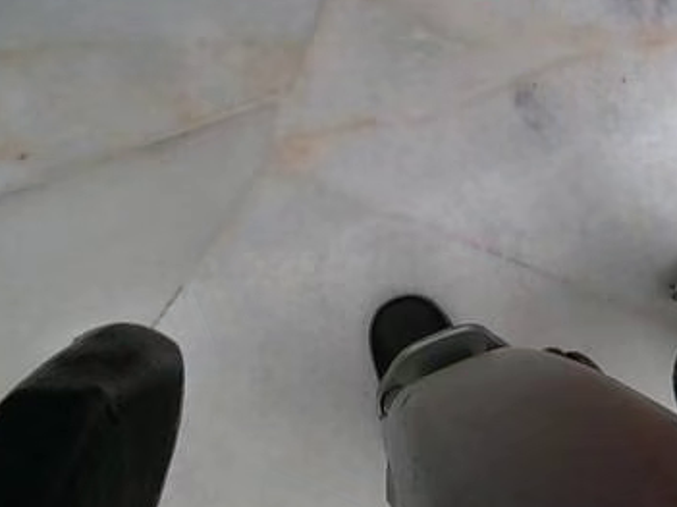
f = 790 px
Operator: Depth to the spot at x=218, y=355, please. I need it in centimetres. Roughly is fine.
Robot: Roughly 62 cm from the viewpoint.
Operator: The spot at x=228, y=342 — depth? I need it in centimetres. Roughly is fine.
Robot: It's roughly 62 cm from the lens.
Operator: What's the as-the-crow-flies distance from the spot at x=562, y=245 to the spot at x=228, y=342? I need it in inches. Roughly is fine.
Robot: Roughly 11 in.
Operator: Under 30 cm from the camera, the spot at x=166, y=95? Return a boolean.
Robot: False
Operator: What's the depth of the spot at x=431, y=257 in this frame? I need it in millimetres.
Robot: I'd estimate 602 mm.
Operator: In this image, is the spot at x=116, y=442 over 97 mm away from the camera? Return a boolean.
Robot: False
